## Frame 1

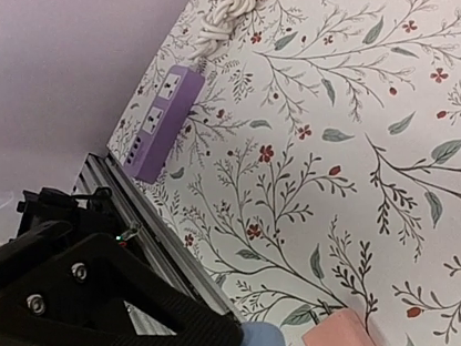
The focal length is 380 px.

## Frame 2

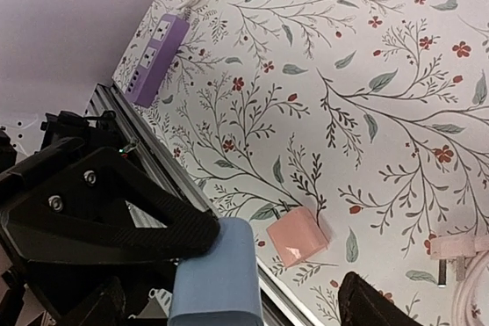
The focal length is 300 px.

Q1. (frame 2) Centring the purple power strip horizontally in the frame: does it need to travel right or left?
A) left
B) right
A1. B

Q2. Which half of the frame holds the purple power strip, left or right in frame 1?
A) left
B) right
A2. A

